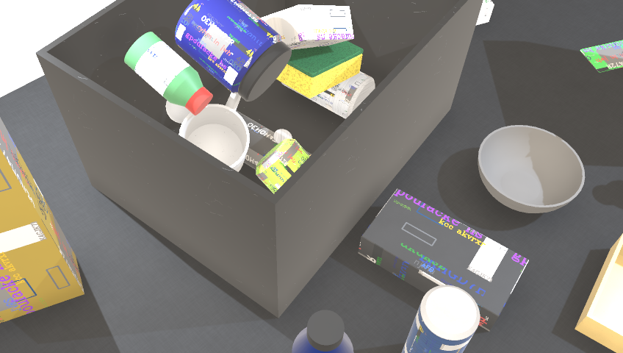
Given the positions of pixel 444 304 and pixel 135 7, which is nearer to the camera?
pixel 444 304

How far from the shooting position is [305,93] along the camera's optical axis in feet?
2.476

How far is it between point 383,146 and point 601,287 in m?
0.284

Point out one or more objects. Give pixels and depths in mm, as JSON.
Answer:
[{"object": "coin", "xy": [281, 135], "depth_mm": 761}, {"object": "mug", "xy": [219, 132], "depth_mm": 760}]

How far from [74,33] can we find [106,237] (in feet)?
0.801

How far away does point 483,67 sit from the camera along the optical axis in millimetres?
937

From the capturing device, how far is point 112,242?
0.731 meters

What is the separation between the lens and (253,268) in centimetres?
62.6

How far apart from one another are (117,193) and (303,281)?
0.817ft

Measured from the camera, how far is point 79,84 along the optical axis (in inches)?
23.25

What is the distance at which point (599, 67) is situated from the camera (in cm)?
94.4

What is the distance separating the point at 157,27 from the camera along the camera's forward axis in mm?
724

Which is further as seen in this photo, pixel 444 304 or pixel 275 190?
pixel 275 190

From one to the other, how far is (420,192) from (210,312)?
0.998 feet

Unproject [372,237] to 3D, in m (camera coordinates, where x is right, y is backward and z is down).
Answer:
(0.069, -0.700, 0.069)

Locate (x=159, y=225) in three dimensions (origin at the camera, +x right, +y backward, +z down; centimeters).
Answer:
(-17.9, -72.1, 5.7)

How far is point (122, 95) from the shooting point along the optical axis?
0.732 meters

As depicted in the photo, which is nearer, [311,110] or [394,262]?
[394,262]
